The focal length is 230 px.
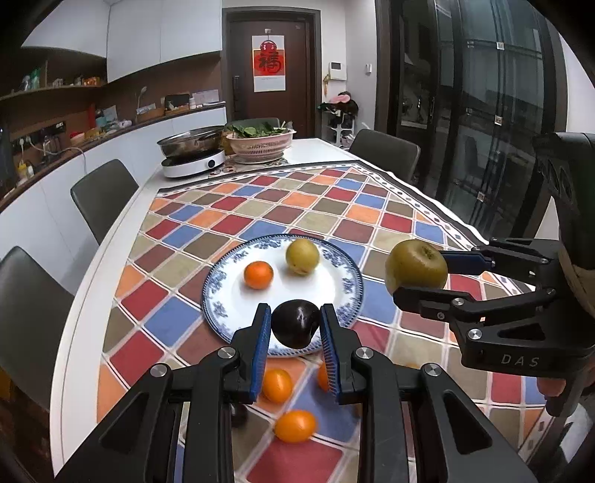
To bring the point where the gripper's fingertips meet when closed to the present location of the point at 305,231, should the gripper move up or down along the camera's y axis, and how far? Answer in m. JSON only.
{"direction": "up", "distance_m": 0.073}

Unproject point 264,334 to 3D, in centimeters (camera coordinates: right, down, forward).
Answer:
(-1.3, 3.6, 9.4)

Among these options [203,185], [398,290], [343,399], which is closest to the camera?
[343,399]

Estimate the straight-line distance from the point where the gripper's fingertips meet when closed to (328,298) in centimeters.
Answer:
16.7

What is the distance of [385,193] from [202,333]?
537mm

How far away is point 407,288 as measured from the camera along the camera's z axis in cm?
12.9

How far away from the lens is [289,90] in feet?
6.371

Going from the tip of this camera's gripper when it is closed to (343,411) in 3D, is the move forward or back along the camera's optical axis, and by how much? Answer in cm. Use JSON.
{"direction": "forward", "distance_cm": 4.8}

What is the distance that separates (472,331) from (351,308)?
187 millimetres

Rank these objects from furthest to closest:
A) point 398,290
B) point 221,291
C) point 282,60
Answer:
1. point 282,60
2. point 221,291
3. point 398,290

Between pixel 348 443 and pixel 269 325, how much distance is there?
0.157 meters

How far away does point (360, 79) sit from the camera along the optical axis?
1628 millimetres

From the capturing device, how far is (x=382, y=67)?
132.3 cm

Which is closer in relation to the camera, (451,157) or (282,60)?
(451,157)

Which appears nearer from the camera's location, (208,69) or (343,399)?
(343,399)

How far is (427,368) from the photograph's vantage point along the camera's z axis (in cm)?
6.3

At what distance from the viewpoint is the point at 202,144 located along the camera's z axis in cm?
65.1

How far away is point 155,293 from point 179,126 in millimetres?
1752

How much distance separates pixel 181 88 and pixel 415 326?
2277 millimetres

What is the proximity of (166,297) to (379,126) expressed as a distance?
2022 millimetres

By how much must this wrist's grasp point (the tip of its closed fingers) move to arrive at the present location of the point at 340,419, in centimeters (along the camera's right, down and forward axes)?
(4.4, 12.3, 4.1)

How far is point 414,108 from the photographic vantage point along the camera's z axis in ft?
6.664

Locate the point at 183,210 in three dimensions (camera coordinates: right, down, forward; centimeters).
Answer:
(-27.2, -10.3, 50.8)

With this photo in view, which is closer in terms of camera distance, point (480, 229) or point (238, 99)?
point (480, 229)

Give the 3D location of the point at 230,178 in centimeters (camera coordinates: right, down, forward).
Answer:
(-19.9, -22.6, 65.7)

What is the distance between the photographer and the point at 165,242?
406mm

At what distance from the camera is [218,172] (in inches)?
28.48
